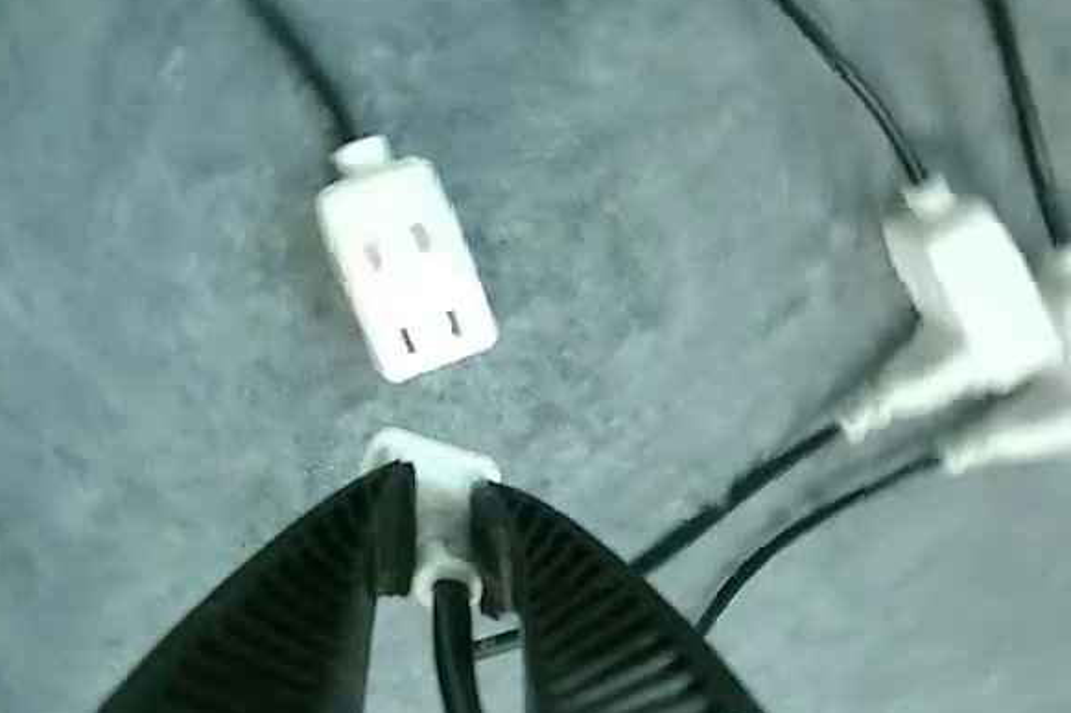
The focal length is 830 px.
the white outlet socket at (404, 273)_width - 3.1 centimeters
the white outlet socket at (404, 273) len - 5.7 centimeters
farther one between the white two-prong plug at (428, 509) and the white outlet socket at (404, 273) - the white outlet socket
